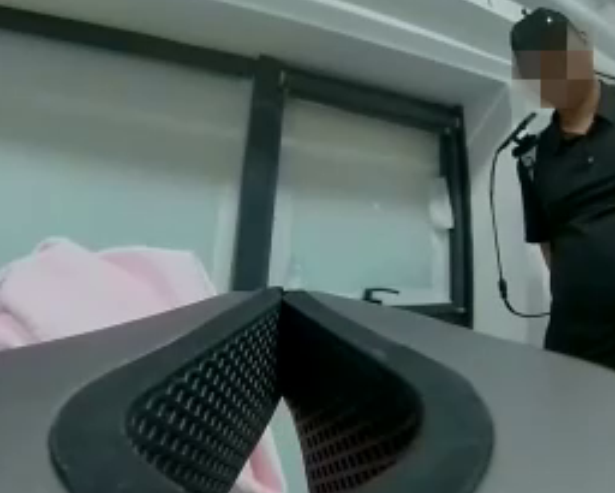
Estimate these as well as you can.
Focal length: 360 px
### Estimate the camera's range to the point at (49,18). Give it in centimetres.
Looks like 87.3 centimetres.

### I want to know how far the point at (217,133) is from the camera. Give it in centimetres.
Maybe 118.3 centimetres.

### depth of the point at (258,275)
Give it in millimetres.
Approximately 1173 millimetres.

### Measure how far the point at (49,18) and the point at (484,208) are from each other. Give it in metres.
It comes to 1.792 metres.

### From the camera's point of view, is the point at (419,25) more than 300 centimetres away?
no

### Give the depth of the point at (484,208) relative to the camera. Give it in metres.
Approximately 1.433 metres.

